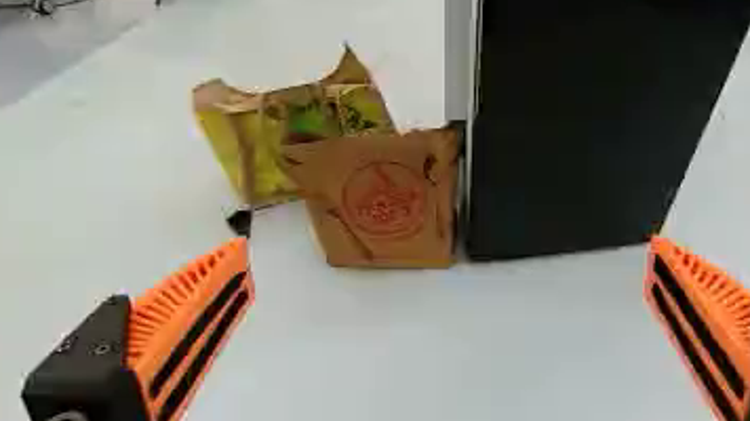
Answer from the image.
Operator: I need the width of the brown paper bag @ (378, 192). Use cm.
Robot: The brown paper bag @ (378, 192): about 31.4cm.
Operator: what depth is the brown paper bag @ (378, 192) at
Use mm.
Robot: It's 1061mm away.
